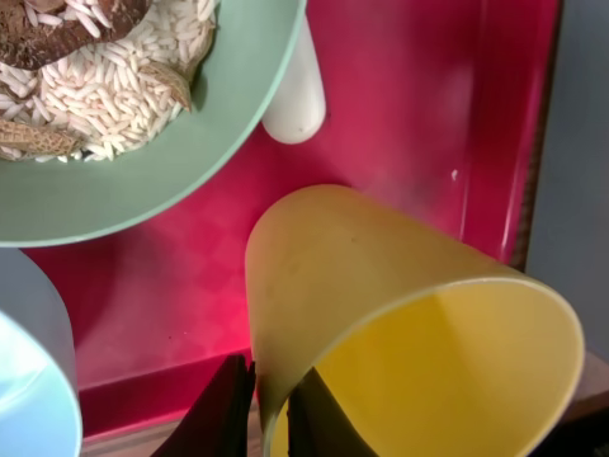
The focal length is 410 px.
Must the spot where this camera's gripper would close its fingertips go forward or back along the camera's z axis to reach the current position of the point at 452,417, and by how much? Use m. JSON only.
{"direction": "forward", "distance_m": 0.029}

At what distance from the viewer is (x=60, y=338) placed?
11.5 cm

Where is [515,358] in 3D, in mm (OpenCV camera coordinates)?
(57, 35, 115)

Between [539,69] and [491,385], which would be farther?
[539,69]

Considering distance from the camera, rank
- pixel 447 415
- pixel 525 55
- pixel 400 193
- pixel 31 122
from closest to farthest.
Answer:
pixel 31 122 < pixel 447 415 < pixel 525 55 < pixel 400 193

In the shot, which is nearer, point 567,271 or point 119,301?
point 119,301

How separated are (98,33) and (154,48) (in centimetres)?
1.5

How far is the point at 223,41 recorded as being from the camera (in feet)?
0.36

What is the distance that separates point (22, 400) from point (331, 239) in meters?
0.14

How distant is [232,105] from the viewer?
0.321ft

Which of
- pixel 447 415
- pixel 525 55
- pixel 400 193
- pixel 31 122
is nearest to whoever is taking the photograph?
pixel 31 122

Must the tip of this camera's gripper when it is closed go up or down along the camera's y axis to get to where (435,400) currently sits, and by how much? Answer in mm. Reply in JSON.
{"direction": "down", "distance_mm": 19}

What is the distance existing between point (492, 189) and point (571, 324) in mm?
87

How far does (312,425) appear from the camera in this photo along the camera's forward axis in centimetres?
6.2

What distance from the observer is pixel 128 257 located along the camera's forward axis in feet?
0.48

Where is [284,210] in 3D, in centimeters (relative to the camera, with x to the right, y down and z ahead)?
(-0.7, -0.6, 14.3)

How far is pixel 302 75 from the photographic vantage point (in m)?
0.13

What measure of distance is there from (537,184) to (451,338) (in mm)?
97

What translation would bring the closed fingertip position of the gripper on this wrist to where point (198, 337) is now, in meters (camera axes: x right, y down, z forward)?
(-0.036, 0.012, 0.075)

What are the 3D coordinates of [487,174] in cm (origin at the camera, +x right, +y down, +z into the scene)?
(7.3, -2.2, 17.0)

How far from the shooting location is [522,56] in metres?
0.15

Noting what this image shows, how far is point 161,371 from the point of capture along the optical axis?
0.17 metres

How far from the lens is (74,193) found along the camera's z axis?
0.334 feet

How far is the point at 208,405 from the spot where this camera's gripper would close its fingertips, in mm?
29

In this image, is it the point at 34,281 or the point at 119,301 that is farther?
the point at 119,301

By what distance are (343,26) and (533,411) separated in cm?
12.5
